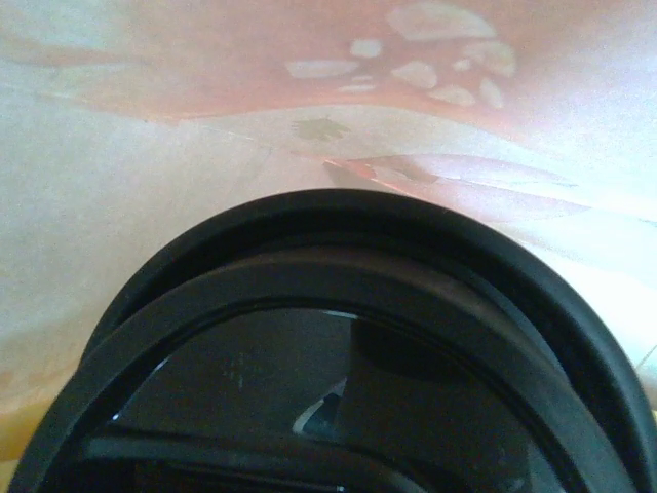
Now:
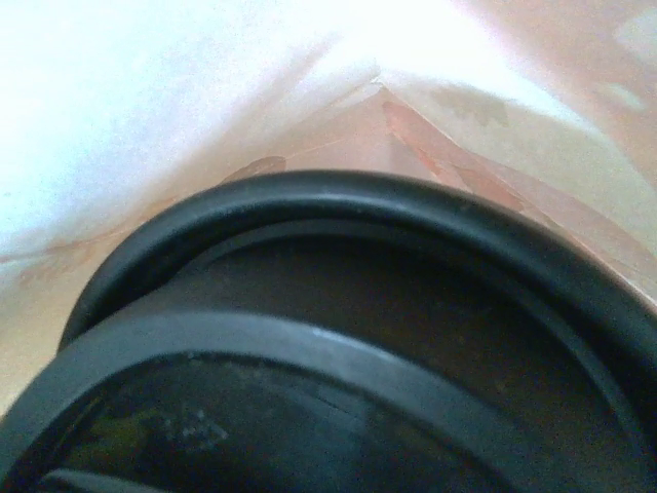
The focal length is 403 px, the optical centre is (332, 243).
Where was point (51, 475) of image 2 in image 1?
on the gripper
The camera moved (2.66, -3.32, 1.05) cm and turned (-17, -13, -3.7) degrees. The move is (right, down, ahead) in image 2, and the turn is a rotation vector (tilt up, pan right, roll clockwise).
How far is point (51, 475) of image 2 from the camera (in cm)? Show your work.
In image 1: it moves with the camera, so can't triangulate
Depth ≈ 5.6 cm
